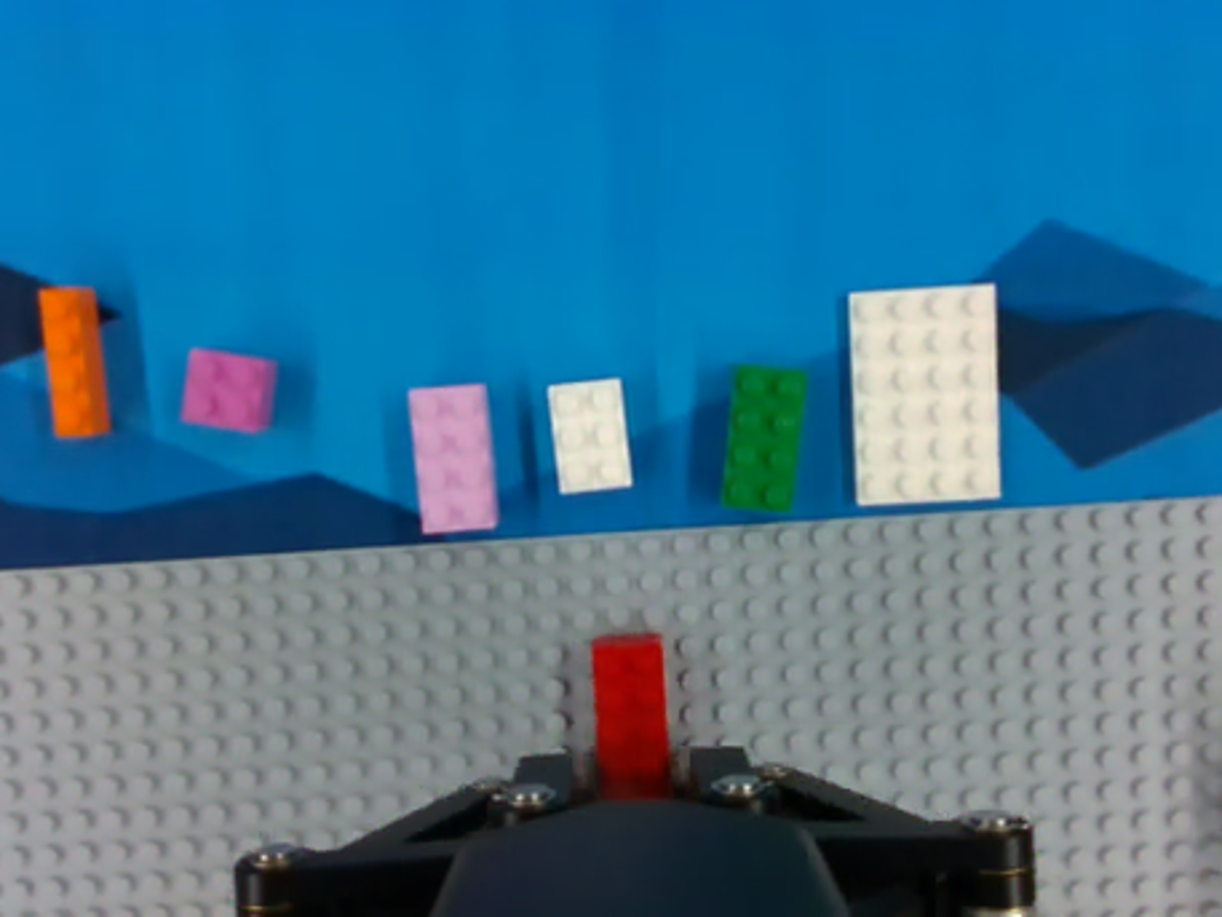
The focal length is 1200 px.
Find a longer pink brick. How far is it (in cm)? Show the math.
Position in the image: (450, 410)
Edges: (447, 389), (461, 530)
Size in pixels = √((461 - 447)² + (530 - 389)²) = 142 px
Real size ≈ 3.2 cm
Distance = focal length · real size / size in pixels = 1200 · 3.2 / 142 = 27.0 cm
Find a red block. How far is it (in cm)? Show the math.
Position in the image: (632, 752)
Edges: (598, 719), (667, 715)
Size in pixels = √((667 - 598)² + (719 - 715)²) = 69 px
Real size ≈ 1.5 cm
Distance = focal length · real size / size in pixels = 1200 · 1.5 / 69 = 26.1 cm
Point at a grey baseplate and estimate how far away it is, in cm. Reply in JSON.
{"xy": [62, 728], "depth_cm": 28.0}
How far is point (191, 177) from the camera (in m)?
0.270
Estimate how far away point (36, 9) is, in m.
0.266
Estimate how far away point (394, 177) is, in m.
0.271
